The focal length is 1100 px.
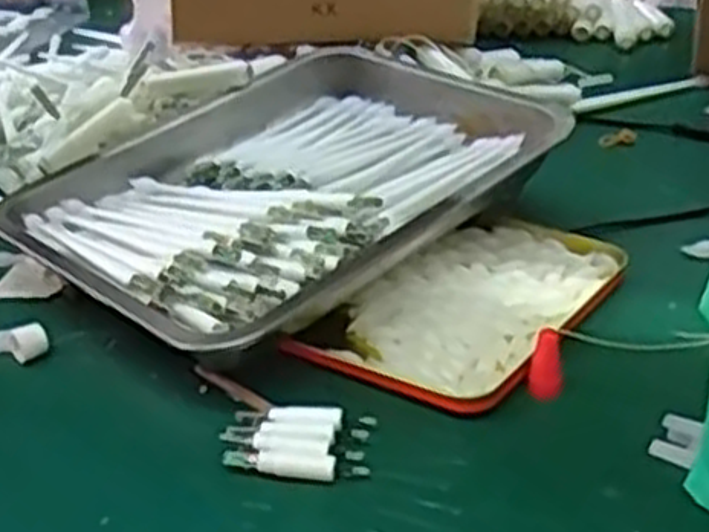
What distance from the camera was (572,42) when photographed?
1170mm

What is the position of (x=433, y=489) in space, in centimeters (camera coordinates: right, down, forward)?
(4.1, 11.5, 56.9)

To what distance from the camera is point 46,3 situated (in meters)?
1.406

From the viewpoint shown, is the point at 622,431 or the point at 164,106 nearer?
the point at 622,431

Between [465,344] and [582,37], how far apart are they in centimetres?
59.6

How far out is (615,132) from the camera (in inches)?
36.66

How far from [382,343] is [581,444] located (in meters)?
0.141

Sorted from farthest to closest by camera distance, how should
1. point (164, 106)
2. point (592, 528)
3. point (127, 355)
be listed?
1. point (164, 106)
2. point (127, 355)
3. point (592, 528)

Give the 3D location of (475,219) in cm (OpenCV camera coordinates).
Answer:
(8.7, -3.4, 79.8)

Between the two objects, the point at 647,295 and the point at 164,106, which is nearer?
the point at 647,295

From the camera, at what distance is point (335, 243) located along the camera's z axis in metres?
0.714

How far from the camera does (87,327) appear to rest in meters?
0.724

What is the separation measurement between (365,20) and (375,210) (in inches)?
11.65

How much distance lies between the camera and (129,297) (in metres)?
0.666

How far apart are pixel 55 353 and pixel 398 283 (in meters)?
0.230

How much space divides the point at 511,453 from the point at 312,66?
460mm

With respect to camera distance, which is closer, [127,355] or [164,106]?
[127,355]

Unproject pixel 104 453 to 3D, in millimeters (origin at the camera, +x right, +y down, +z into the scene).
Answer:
(-143, 107, 622)

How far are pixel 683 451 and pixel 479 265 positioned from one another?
0.218 m

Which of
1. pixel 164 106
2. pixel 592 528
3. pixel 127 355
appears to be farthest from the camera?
pixel 164 106

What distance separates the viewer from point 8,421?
0.657m

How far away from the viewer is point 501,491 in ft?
1.859

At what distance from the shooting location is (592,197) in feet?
3.086
